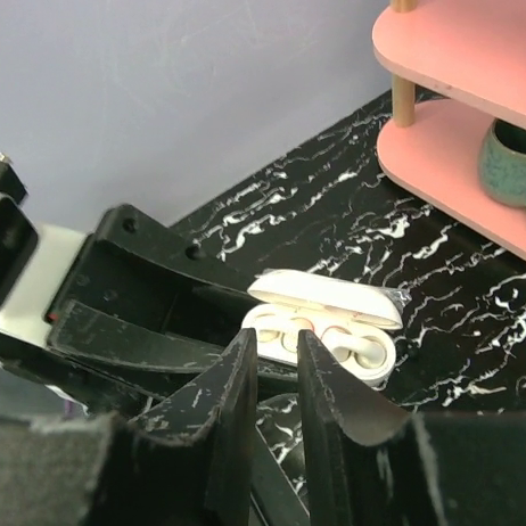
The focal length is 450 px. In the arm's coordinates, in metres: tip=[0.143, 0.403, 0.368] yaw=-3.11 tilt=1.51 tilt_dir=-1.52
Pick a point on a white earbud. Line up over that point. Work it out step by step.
White earbud: at (369, 352)
Spot straight below the gripper: (372, 509)
Offset right in the image ≈ 0.029 m
Offset up in the image ≈ 0.011 m
Image right, in the arm's axes = (cos(yaw), sin(yaw)) = (cos(-3.11), sin(-3.11)) = (-1.000, -0.032)
Image up, in the arm's axes = (-sin(yaw), cos(yaw)) = (0.032, -1.000)
Move = offset right * image right + offset up * image up = 0.029 * (-1.000, -0.032) + 0.011 * (0.032, -1.000) = (-0.029, -0.012) m
Target = tip + move = (0.143, 0.403) + (-0.029, -0.012) = (0.114, 0.391) m
Distance to move = sqrt((-0.029)^2 + (-0.012)^2) = 0.031 m
Lined up before moving (within 0.02 m)? 0.031 >= 0.02, so no
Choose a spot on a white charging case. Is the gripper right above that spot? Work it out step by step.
White charging case: at (313, 301)
Spot straight below the gripper: (372, 509)
Offset right in the image ≈ 0.010 m, ignoring height (the point only appears left of the landing spot because of the viewpoint)
Offset up in the image ≈ 0.028 m
Image right, in the arm's axes = (cos(yaw), sin(yaw)) = (cos(-3.11), sin(-3.11)) = (-1.000, -0.032)
Image up, in the arm's axes = (-sin(yaw), cos(yaw)) = (0.032, -1.000)
Move = offset right * image right + offset up * image up = 0.010 * (-1.000, -0.032) + 0.028 * (0.032, -1.000) = (-0.009, -0.028) m
Target = tip + move = (0.143, 0.403) + (-0.009, -0.028) = (0.134, 0.375) m
Distance to move = sqrt((-0.009)^2 + (-0.028)^2) = 0.029 m
Lined up (within 0.02 m)? 0.029 >= 0.02, so no
